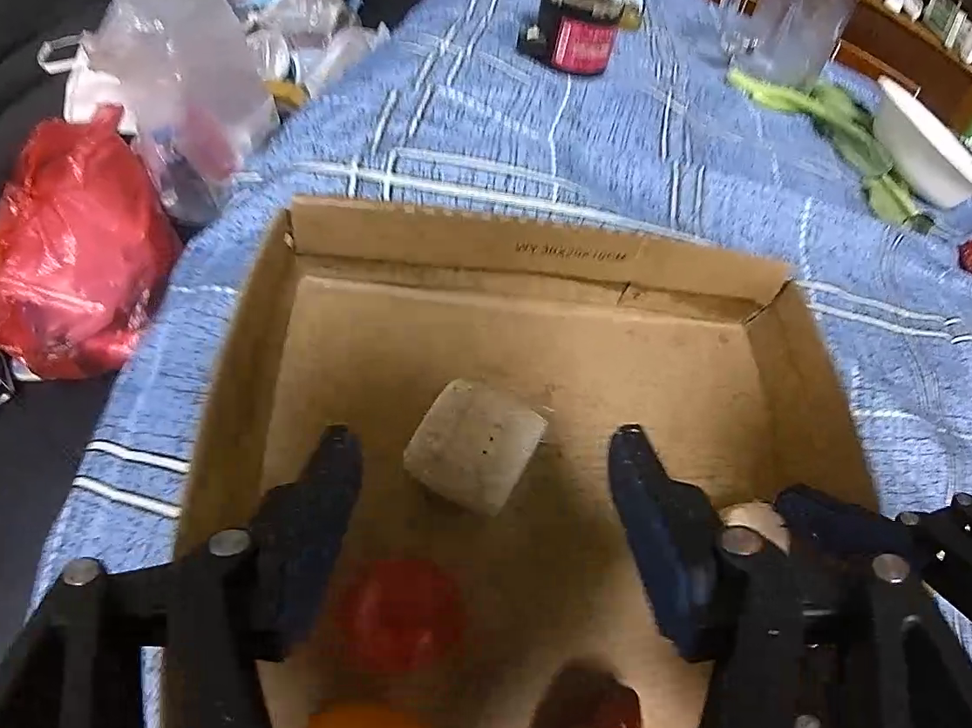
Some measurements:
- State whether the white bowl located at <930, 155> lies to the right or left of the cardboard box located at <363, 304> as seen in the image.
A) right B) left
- A
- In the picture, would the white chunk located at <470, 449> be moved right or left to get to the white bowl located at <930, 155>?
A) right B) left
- A
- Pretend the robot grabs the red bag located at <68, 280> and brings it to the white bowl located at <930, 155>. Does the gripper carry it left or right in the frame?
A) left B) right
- B
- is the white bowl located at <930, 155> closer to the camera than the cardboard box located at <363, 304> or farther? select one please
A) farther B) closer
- A
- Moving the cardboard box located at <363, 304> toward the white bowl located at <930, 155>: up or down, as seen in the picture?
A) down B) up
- B
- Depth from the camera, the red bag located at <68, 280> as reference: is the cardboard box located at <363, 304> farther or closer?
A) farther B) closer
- B
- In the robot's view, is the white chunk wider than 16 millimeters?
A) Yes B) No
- A
